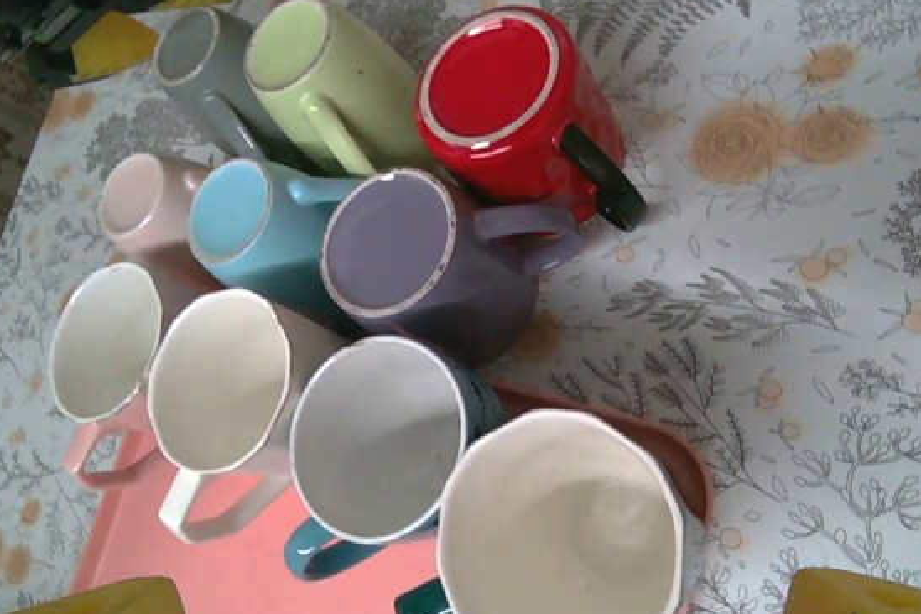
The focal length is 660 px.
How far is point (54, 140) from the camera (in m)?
0.602
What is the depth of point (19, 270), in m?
0.577
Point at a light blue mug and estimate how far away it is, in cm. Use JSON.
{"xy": [260, 213], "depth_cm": 31.5}
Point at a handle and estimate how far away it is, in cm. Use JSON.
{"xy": [618, 200], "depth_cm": 30.3}
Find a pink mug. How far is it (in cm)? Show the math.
Position in the image: (114, 321)
Opposite edges: (91, 489), (135, 265)
Apparent span = sqrt((135 - 91)^2 + (489 - 265)^2) = 228 px
Actual span ≈ 12.1 cm
Depth = focal length * actual span / apparent span = 660 * 12.1 / 228 = 35.0 cm
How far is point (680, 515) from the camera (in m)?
0.193
